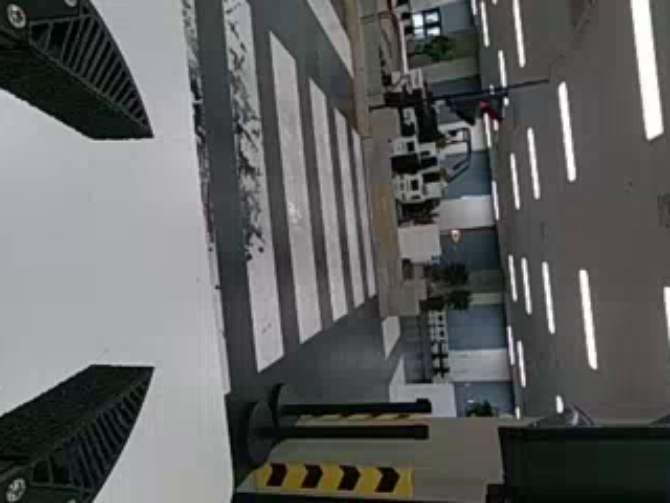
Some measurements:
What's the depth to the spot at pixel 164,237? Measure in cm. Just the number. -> 54.2
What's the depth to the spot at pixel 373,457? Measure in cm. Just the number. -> 240.3
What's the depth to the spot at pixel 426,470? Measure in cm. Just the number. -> 223.1
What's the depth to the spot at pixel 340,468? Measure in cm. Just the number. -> 225.4
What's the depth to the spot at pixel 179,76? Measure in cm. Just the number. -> 60.7
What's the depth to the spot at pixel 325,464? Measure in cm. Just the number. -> 229.6
